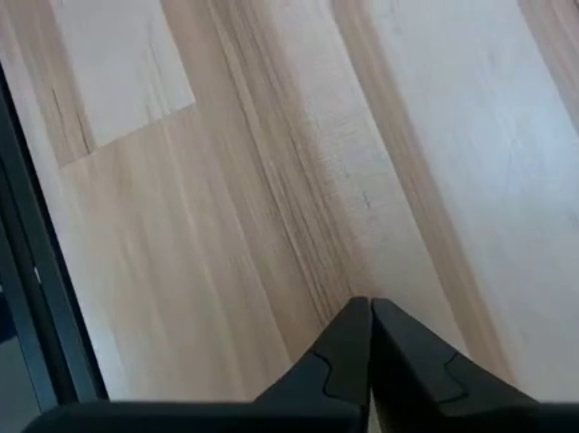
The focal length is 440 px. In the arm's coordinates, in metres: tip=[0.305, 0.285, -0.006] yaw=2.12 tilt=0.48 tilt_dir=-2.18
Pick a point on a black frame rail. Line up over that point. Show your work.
Black frame rail: pixel (14, 253)
Where the gripper would land: (375, 316)
Gap right in the image ≈ -0.111 m
Gap up in the image ≈ 0.016 m
Image right, in the arm's axes = (cos(yaw), sin(yaw)) = (cos(2.12), sin(2.12)) = (-0.522, 0.853)
Image up, in the arm's axes = (-sin(yaw), cos(yaw)) = (-0.853, -0.522)
Move = gap right * image right + gap up * image up = -0.111 * (-0.522, 0.853) + 0.016 * (-0.853, -0.522) = (0.044, -0.103) m
Goal = tip + move = (0.305, 0.285) + (0.044, -0.103) = (0.349, 0.182) m
Distance to move = sqrt(0.044^2 + (-0.103)^2) = 0.112 m
Lined up before moving (within 0.02 m)? 0.112 >= 0.02, so no
